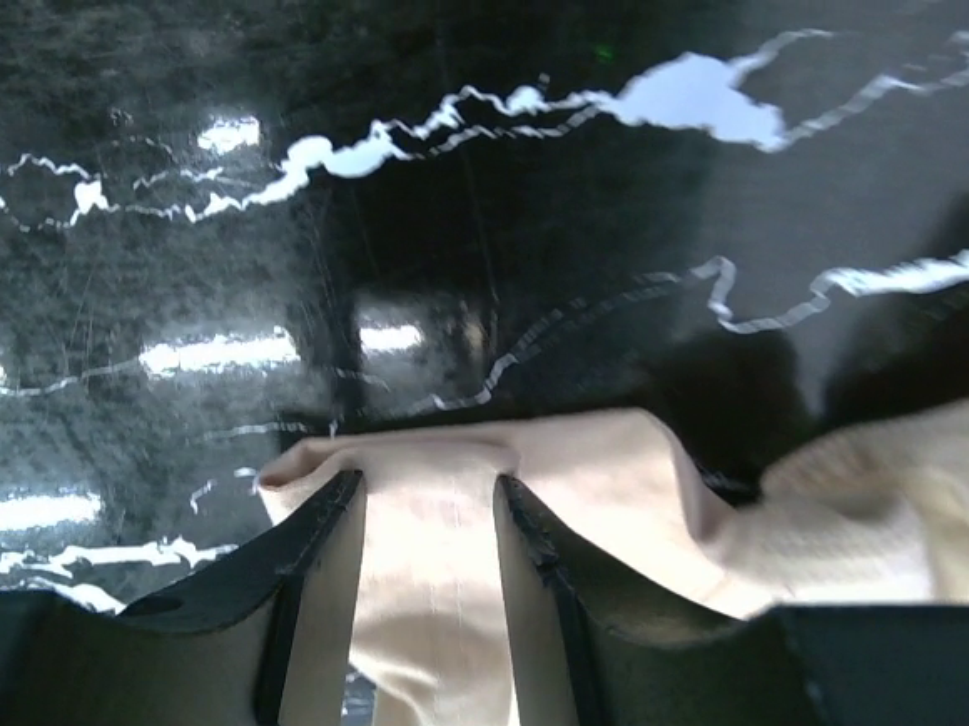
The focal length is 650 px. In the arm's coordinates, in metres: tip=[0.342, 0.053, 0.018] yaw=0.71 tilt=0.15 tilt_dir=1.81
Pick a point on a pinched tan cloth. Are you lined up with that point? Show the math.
Pinched tan cloth: at (859, 518)
Going straight down, the gripper lands at: (427, 476)
Offset right in the picture ≈ 0.081 m
Offset up in the picture ≈ 0.016 m, ignoring height (the point only appears below the landing spot because of the viewpoint)
Picture right, in the arm's axes = (cos(yaw), sin(yaw)) = (cos(0.71), sin(0.71)) = (0.758, 0.652)
Picture up, in the arm's axes = (-sin(yaw), cos(yaw)) = (-0.652, 0.758)
Move = offset right × picture right + offset up × picture up = 0.081 × (0.758, 0.652) + 0.016 × (-0.652, 0.758) = (0.051, 0.065) m
Goal = tip + move = (0.342, 0.053) + (0.051, 0.065) = (0.393, 0.118) m
Length of the move = √(0.051² + 0.065²) = 0.083 m
Lined up (within 0.02 m)? 0.083 ≥ 0.02, so no
